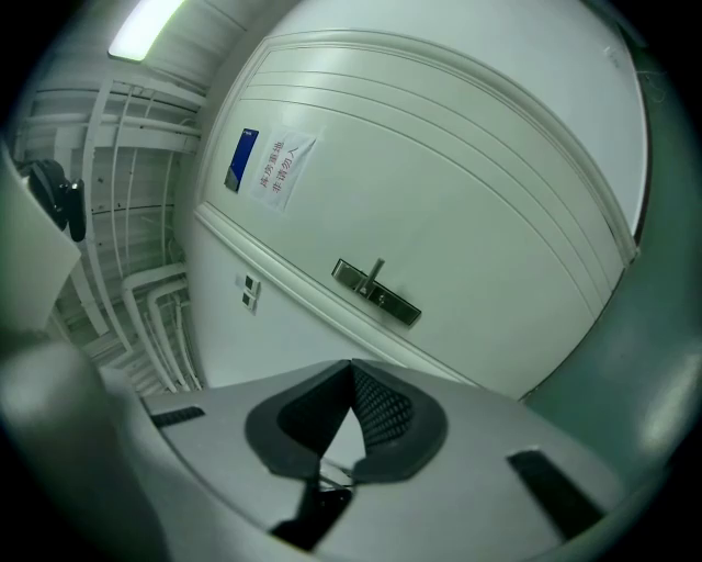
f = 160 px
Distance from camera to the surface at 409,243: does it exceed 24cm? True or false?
true

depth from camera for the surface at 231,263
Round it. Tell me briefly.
72cm.

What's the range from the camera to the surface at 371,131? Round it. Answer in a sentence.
I'd estimate 40cm.

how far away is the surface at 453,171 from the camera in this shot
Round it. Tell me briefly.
Looks like 37cm.

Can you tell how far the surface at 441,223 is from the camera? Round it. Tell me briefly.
About 43cm from the camera.

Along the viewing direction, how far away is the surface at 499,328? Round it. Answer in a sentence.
Its depth is about 46cm.

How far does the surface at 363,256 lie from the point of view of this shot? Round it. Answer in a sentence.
I'd estimate 53cm.

